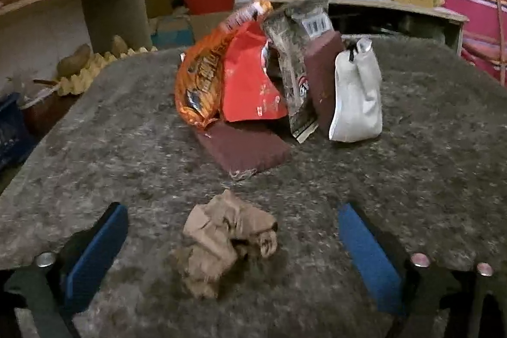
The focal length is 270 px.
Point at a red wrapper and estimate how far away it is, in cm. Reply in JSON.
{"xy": [249, 85], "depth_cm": 22.2}
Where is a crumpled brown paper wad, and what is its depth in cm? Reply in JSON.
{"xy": [226, 243], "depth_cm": 13.0}
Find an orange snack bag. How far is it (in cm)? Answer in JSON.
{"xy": [202, 81], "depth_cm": 24.6}
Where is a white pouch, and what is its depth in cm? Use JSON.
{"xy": [355, 98], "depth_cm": 20.6}
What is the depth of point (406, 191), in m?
0.164
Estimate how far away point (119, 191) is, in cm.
20.3
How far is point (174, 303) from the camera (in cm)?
12.3
